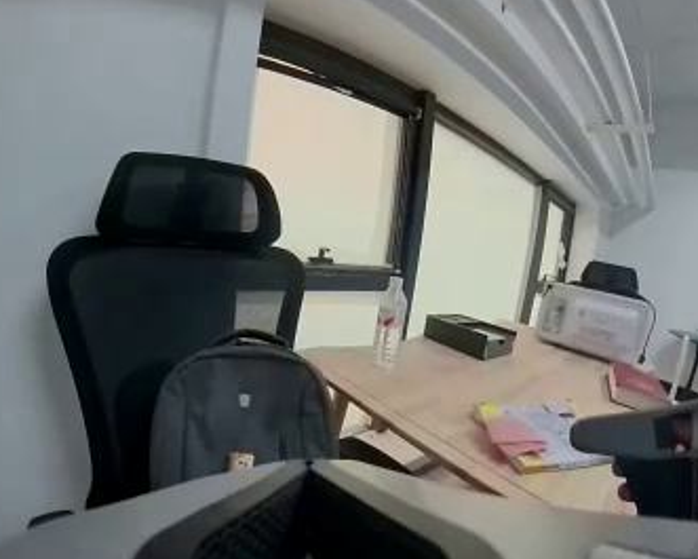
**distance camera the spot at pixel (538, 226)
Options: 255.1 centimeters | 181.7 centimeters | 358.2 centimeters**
255.1 centimeters

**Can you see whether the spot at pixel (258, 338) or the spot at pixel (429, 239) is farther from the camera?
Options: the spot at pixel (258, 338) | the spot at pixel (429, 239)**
the spot at pixel (429, 239)

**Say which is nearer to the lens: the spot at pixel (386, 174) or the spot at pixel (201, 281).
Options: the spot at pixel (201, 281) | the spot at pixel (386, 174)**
the spot at pixel (201, 281)

